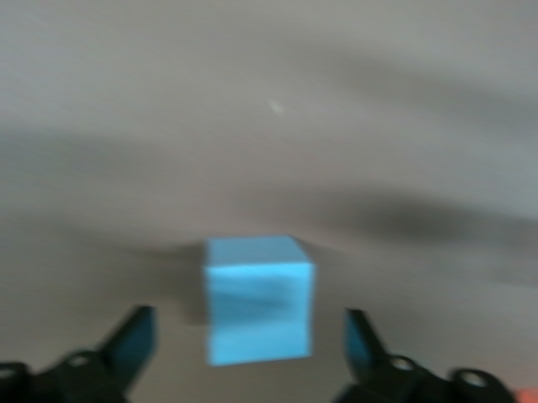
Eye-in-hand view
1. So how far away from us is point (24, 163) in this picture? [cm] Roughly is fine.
20 cm
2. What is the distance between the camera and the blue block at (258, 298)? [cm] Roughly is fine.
18 cm
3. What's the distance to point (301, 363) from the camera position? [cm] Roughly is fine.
26 cm
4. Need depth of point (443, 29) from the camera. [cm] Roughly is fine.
23 cm
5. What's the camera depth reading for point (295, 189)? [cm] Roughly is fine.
24 cm
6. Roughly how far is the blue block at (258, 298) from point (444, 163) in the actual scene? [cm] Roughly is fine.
18 cm
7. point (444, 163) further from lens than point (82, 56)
yes
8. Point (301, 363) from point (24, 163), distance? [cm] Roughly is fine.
25 cm
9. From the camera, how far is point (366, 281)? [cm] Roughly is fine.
26 cm
